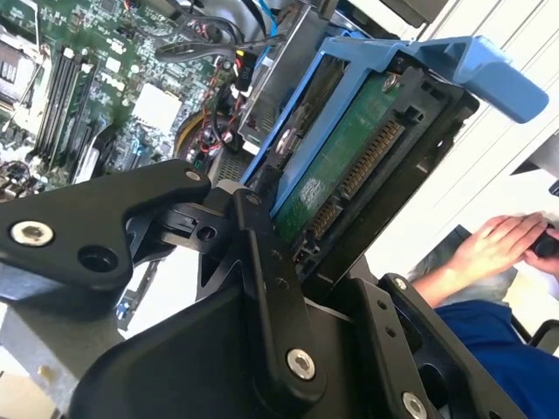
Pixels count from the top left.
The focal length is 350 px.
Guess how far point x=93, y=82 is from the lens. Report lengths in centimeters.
38.4
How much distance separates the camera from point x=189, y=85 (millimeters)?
387
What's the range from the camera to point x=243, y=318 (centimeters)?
7.7
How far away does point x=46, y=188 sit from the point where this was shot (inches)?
17.8
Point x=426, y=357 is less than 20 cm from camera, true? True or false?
true
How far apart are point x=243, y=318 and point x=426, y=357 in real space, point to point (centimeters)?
6.3
